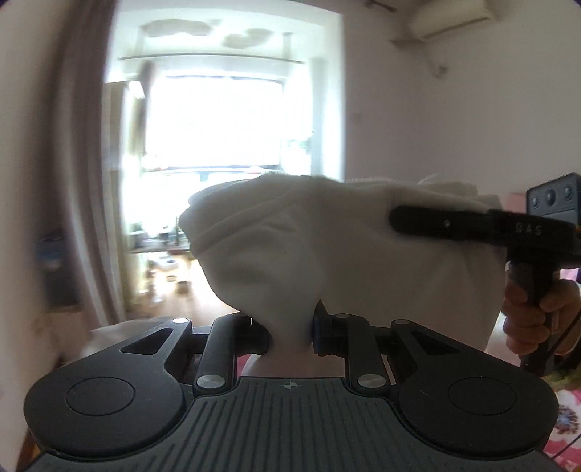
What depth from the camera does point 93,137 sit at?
1150 millimetres

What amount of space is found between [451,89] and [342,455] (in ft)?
7.806

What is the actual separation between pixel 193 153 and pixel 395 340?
127.87 inches

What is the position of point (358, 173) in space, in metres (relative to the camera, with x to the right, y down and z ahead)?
(0.477, -0.485, 1.942)

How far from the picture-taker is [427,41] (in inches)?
69.29

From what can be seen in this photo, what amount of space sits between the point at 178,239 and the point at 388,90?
2079 millimetres

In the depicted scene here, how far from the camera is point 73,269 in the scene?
1034mm

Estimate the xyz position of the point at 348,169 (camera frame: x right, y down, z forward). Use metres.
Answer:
(0.389, -0.499, 1.905)

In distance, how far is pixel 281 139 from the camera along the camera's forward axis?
321.9 centimetres

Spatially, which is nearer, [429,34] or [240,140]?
[429,34]

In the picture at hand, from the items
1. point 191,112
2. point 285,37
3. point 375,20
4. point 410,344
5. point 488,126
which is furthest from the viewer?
point 191,112

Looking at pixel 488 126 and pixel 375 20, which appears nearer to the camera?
pixel 488 126

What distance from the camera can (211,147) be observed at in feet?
9.807

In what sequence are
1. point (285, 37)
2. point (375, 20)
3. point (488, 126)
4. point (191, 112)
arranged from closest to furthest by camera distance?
point (488, 126), point (375, 20), point (285, 37), point (191, 112)

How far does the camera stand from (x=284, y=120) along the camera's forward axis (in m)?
3.107

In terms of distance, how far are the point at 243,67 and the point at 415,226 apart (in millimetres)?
3301

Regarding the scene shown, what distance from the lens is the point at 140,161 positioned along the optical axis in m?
2.401

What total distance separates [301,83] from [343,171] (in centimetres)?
133.8

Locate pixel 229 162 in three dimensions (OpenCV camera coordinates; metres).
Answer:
(-0.748, -0.898, 3.103)

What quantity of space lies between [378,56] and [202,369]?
7.987 ft

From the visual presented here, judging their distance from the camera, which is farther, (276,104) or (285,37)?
(276,104)

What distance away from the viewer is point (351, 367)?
6.7 cm

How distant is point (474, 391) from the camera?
0.162 ft
